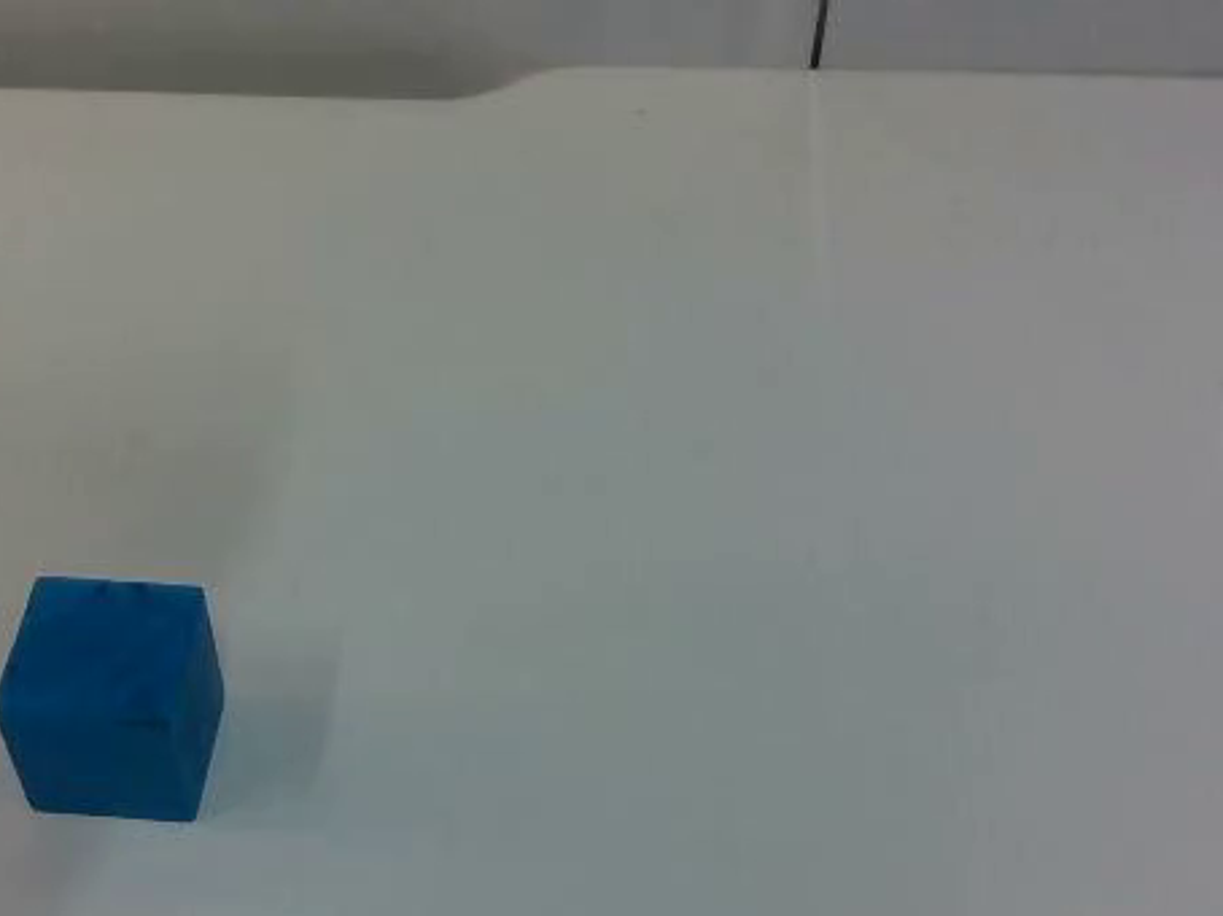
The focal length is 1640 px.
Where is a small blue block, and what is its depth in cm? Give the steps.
Pixel: (109, 699)
Edges: (99, 816), (117, 582)
Apparent span = √((117 - 99)² + (816 - 582)²) = 235 px
True span ≈ 6.7 cm
Distance = focal length × true span / apparent span = 1640 × 6.7 / 235 = 46.8 cm
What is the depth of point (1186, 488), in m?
0.541
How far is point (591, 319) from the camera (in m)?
0.611
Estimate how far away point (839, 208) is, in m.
0.649
